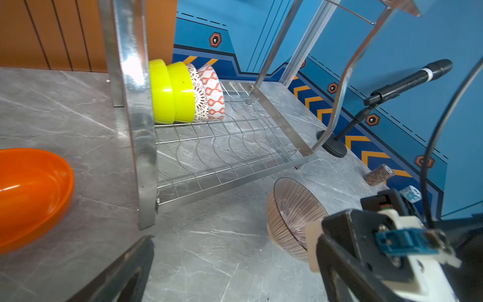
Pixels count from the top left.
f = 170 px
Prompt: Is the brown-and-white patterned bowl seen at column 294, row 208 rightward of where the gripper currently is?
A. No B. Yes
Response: B. Yes

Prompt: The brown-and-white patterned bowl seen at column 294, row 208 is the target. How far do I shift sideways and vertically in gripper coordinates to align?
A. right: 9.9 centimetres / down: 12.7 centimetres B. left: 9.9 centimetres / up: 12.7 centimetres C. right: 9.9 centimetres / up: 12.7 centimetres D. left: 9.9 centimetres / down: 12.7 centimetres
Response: A. right: 9.9 centimetres / down: 12.7 centimetres

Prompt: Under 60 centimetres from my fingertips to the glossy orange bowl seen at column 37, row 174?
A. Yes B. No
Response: A. Yes

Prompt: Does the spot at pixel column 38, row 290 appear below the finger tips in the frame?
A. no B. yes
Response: B. yes

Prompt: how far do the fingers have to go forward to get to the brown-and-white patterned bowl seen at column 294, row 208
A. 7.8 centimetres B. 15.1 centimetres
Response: B. 15.1 centimetres

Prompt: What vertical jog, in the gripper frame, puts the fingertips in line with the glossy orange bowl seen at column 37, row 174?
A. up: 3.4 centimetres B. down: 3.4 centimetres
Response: B. down: 3.4 centimetres

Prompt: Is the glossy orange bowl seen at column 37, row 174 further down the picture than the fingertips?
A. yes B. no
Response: B. no

